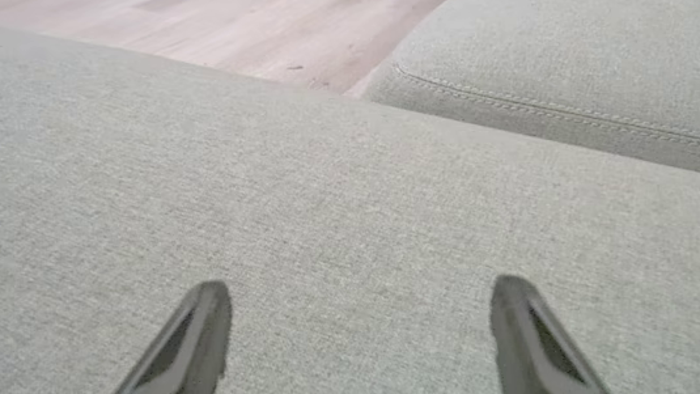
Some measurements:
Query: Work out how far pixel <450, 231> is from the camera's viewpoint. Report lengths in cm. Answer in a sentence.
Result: In camera coordinates, pixel <450, 231> has a depth of 22.8 cm.
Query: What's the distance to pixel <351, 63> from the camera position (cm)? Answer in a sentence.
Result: The camera sees pixel <351, 63> at a depth of 148.3 cm.
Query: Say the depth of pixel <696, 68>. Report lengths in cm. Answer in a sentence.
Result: Pixel <696, 68> has a depth from the camera of 48.4 cm.
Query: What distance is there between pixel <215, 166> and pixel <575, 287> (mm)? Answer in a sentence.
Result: Pixel <215, 166> and pixel <575, 287> sit about 144 mm from each other.
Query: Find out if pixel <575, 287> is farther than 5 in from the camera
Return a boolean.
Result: true
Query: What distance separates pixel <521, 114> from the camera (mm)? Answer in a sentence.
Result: The distance from the camera to pixel <521, 114> is 483 mm.
